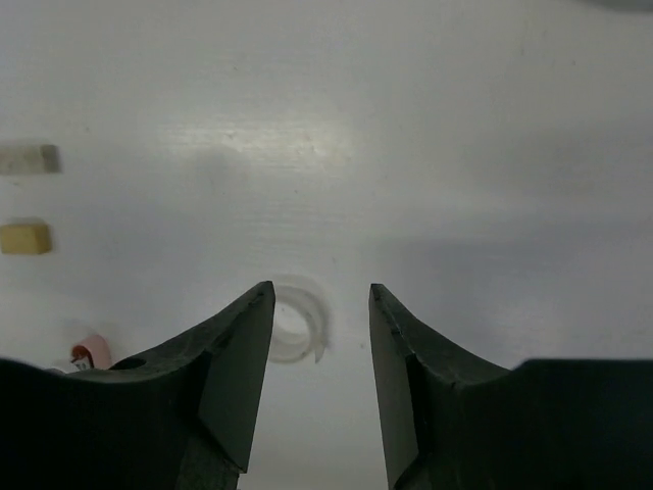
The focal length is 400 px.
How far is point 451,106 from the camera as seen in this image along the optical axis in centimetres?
23.4

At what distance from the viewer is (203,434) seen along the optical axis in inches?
3.02

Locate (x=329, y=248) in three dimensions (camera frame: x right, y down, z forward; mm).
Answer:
(-4, 4, 265)

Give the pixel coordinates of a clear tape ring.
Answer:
(302, 323)

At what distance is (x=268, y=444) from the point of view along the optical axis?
305 millimetres

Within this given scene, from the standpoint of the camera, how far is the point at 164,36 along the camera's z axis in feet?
0.842

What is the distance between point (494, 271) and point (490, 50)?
129 millimetres

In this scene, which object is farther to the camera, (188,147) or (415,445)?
(188,147)

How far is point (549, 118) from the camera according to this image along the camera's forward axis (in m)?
0.226

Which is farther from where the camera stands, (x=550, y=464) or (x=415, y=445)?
(x=415, y=445)

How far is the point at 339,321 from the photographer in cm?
27.4

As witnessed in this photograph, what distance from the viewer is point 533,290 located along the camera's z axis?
0.808 ft

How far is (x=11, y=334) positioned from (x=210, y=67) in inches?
10.93

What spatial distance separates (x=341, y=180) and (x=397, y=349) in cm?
17.9

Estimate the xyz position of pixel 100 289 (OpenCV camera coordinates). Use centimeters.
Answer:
(-18.0, 3.6, 30.5)

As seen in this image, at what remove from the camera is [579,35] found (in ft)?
0.707

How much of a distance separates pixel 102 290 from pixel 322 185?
192mm

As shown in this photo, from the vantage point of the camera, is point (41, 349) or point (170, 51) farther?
point (41, 349)
